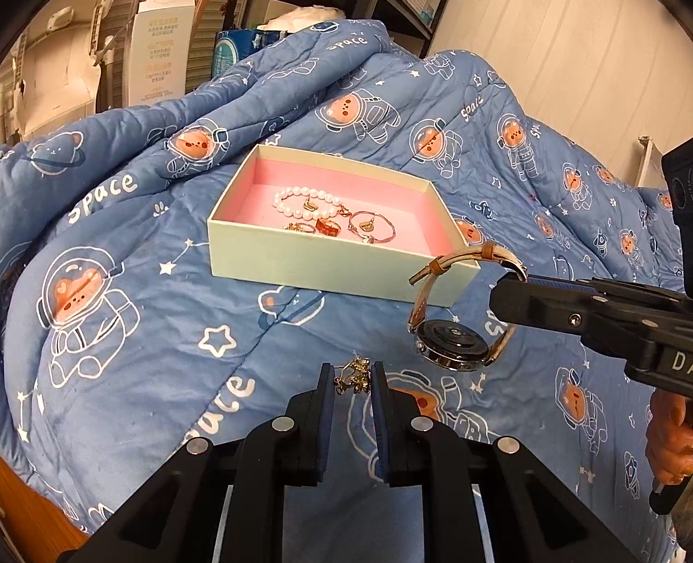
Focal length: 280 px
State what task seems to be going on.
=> Putting jewelry and accessories into a box
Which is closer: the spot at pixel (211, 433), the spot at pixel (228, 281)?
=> The spot at pixel (211, 433) is in front.
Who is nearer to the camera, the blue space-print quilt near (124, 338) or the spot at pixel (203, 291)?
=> the blue space-print quilt near (124, 338)
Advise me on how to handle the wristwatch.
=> Hold it gently by the strap and avoid pressing on or scratching its face.
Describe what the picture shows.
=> Two black grippers hold a watch and a small gold-coloured item near an open box of jewelry on a blue quilt printed with space-suited characters.
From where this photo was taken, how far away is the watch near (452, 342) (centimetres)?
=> Roughly 12.8 centimetres from the viewpoint.
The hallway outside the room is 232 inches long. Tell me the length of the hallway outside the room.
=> 232 inches
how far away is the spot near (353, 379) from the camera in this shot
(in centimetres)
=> About 11.9 centimetres from the camera.
